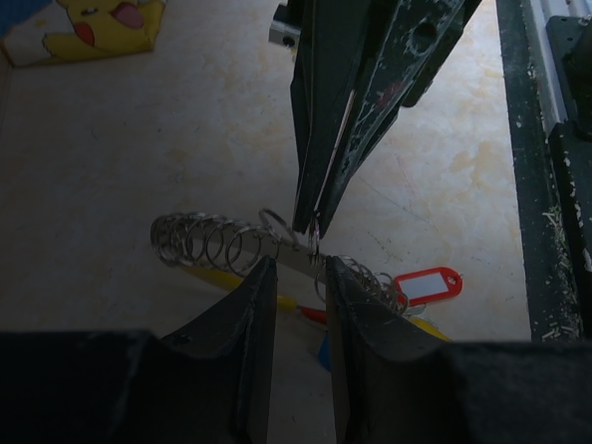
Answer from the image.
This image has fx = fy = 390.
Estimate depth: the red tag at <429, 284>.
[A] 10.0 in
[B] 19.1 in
A
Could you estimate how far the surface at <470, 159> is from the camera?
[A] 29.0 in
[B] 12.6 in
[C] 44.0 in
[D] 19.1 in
B
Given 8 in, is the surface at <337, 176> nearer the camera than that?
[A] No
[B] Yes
B
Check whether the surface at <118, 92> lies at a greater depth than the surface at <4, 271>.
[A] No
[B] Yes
B
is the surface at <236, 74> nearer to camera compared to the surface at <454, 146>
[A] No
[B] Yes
A
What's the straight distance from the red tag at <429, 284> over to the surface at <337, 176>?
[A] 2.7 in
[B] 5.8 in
B
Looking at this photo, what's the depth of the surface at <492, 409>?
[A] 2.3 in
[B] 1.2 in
B
